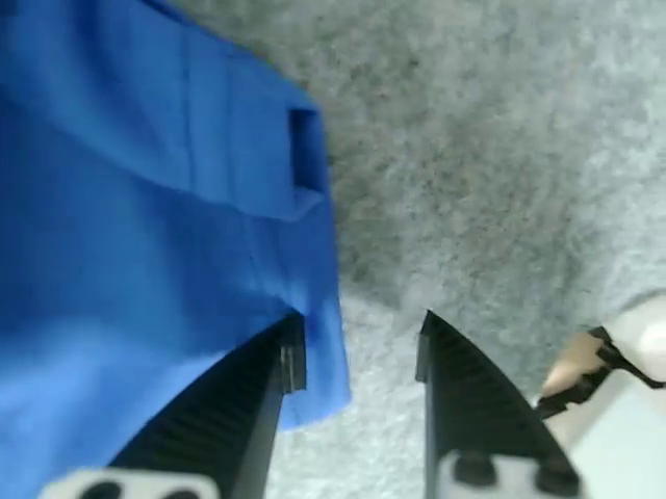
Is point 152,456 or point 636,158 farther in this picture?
point 636,158

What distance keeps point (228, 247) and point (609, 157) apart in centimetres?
10.3

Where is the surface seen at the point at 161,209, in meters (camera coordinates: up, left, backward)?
(0.009, 0.036, -0.101)

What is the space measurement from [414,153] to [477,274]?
44 millimetres

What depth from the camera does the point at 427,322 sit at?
0.423 ft

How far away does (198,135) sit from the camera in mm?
96

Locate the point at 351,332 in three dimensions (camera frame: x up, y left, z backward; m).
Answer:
(-0.023, -0.006, -0.132)

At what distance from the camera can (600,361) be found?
0.174 metres

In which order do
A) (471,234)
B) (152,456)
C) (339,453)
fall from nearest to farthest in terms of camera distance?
(152,456), (471,234), (339,453)

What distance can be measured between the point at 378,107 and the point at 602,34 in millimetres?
56

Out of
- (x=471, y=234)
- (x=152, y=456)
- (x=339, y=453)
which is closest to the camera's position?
(x=152, y=456)

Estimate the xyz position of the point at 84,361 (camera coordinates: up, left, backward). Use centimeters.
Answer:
(-2.6, 5.9, -11.2)

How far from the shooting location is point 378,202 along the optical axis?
0.115 m

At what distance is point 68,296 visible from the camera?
0.104 meters

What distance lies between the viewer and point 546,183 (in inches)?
4.95

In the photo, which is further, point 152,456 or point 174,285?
point 174,285

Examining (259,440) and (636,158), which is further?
(636,158)

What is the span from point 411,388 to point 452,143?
0.079 metres

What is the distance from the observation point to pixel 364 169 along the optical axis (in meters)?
0.110

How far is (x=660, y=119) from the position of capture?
0.410ft

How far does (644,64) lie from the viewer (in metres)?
0.116

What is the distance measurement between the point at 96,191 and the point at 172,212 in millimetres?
15

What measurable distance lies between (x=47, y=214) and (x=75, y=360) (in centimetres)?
3.7
